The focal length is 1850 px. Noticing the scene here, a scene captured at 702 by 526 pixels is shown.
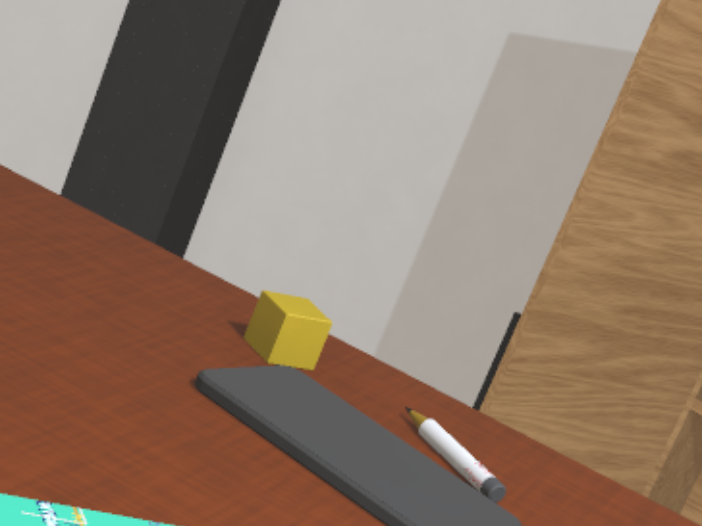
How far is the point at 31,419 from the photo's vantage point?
2.524 feet

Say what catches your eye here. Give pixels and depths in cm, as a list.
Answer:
- block [288,330]: 94.3 cm
- phone [361,459]: 84.6 cm

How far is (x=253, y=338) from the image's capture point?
3.149 ft

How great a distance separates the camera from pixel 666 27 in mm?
2048

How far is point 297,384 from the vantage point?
909 mm

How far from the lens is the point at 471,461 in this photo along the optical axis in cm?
89.6

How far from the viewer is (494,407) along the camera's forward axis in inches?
85.35
